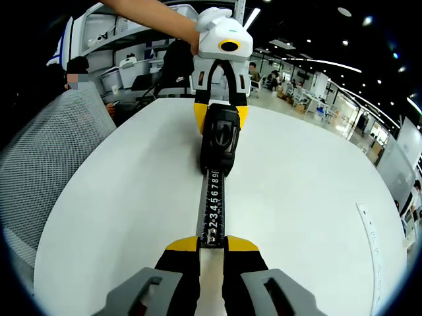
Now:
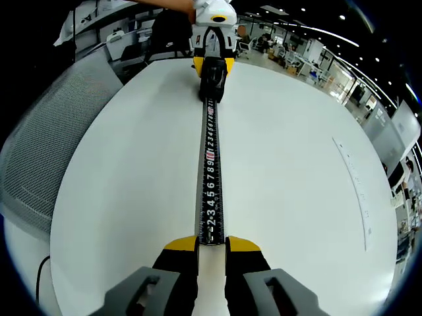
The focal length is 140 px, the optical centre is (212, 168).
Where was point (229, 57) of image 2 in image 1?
[242, 105]
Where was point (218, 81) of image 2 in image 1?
[227, 145]
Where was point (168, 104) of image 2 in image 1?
[157, 171]
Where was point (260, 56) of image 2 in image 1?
[269, 95]
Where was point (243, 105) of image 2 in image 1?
[258, 176]
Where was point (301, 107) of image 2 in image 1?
[324, 166]
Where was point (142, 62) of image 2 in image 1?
[151, 96]
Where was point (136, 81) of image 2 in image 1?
[131, 125]
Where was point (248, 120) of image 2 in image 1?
[264, 205]
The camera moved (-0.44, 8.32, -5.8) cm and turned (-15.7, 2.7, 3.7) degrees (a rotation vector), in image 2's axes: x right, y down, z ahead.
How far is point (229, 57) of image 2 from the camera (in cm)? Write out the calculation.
In image 1: (242, 105)
Lens distortion: too large to triangulate
Depth by eye ≈ 22.7 cm
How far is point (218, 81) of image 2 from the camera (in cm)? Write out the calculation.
In image 1: (227, 145)
Lens distortion: too large to triangulate
Depth by eye ≈ 22.3 cm
